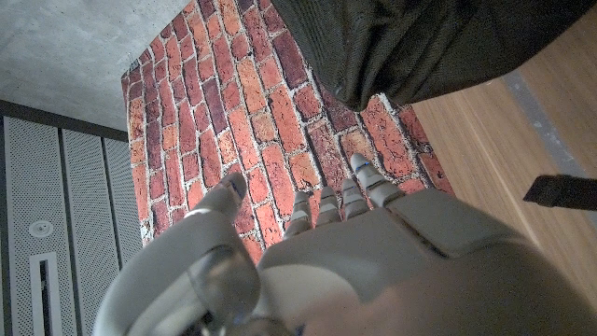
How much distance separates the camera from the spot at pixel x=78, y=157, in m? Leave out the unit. 1.195
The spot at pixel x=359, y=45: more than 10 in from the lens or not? No
